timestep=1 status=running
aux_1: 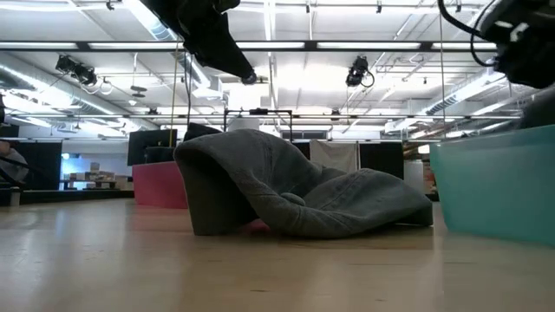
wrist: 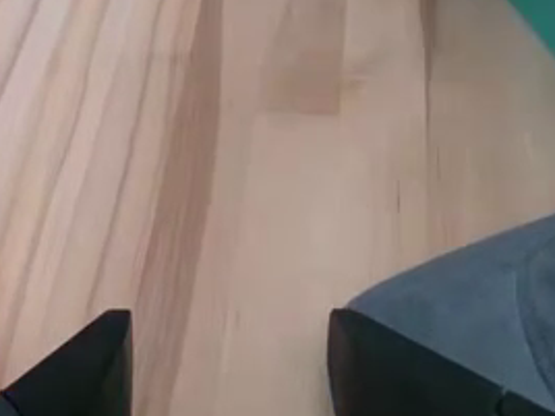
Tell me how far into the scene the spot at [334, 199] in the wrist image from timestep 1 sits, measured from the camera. Depth: 35.6 centimeters.
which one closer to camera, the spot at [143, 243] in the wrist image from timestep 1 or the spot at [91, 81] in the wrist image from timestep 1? The spot at [143, 243] in the wrist image from timestep 1.
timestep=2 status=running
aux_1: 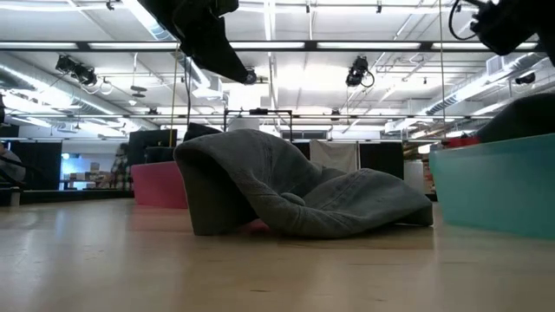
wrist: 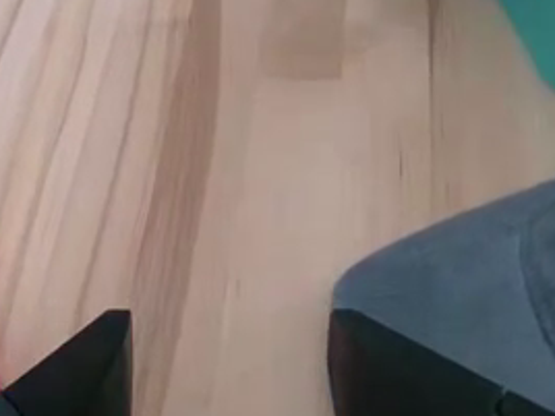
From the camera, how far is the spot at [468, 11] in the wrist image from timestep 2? Maybe 40.4 centimeters.
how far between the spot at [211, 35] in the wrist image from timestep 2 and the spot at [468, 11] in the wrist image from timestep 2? approx 14.7 centimeters
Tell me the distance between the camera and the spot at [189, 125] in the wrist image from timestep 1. The camera is 38.6 centimeters from the spot at [189, 125] in the wrist image from timestep 1.
